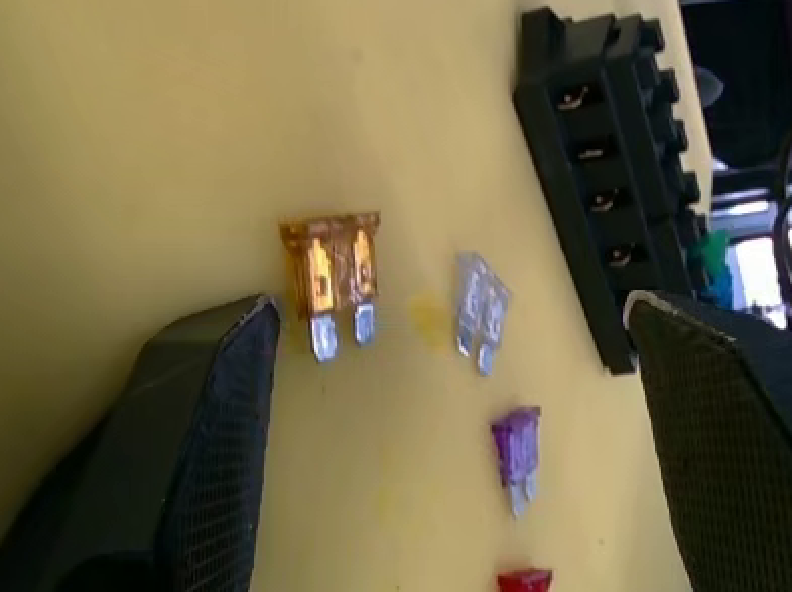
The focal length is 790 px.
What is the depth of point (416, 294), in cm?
13.2
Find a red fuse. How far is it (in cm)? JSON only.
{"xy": [524, 588], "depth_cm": 14.5}
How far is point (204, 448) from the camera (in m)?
0.065
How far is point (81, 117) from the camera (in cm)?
7.6
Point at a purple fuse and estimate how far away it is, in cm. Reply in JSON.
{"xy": [514, 433], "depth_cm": 15.4}
